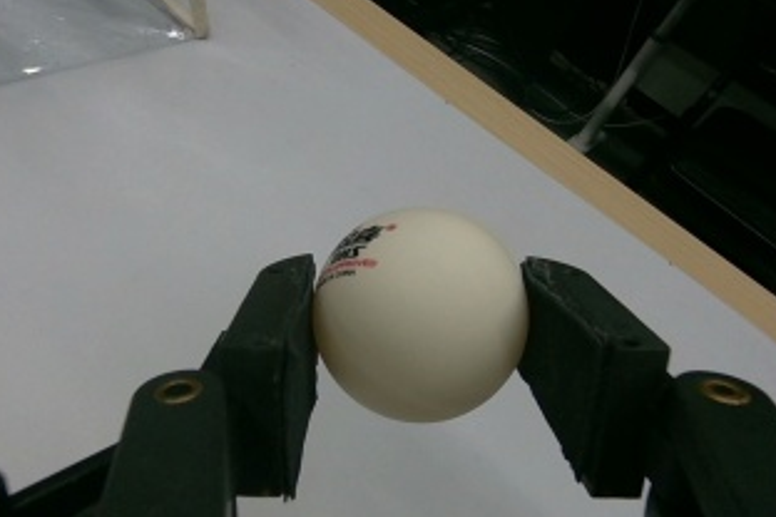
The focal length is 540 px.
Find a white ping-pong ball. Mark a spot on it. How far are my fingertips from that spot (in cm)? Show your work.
Where the fingertips would meet: pixel (417, 299), depth ≈ 11.2 cm
White ping-pong ball: pixel (421, 311), depth ≈ 8.4 cm
Ahead = object depth - fingertip depth = 8.4 - 11.2 = -2.8 cm
Right of the fingertips ≈ -0.2 cm
Down from the fingertips ≈ 0.0 cm
Distance = sqrt(ahead^2 + right^2 + down^2) = sqrt((-2.8)^2 + (-0.2)^2 + 0.0^2) = 2.8 cm
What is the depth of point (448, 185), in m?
0.358
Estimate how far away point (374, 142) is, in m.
0.362
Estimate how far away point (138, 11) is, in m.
0.378
